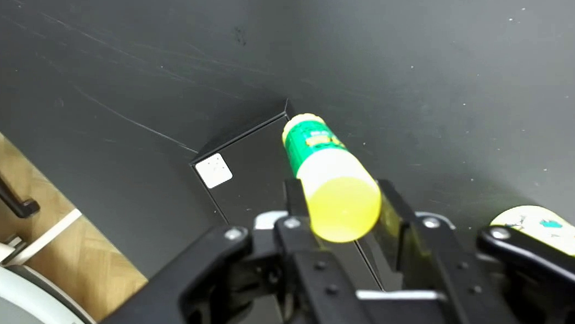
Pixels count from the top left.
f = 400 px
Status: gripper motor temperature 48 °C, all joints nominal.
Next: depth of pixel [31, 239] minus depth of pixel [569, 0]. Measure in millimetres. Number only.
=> 981
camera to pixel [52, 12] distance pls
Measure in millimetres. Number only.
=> 402
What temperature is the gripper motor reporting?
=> 48 °C
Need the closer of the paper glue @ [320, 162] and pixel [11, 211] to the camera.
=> paper glue @ [320, 162]
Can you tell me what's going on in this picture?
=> A black gripper holds a green, white and yellow tube that looks like a glue stick above a dark, scratched surface with a black box on it.
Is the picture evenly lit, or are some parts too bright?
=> The bright yellow end of the held object looks overexposed, while the surface is dark.
